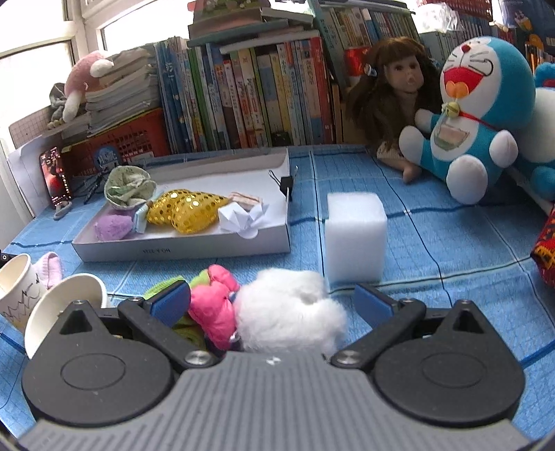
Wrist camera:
Which is nearer to the camera, would you say: the surface at (479, 122) or the surface at (271, 437)? Answer: the surface at (271, 437)
How far into the scene is the surface at (396, 205), counting from the camera? Answer: approximately 302 millimetres
Between the surface at (420, 290) and the surface at (404, 51), which is at greater depth? Answer: the surface at (404, 51)
Work out which of the surface at (142, 130) and the surface at (151, 337) is closer to the camera. Answer: the surface at (151, 337)
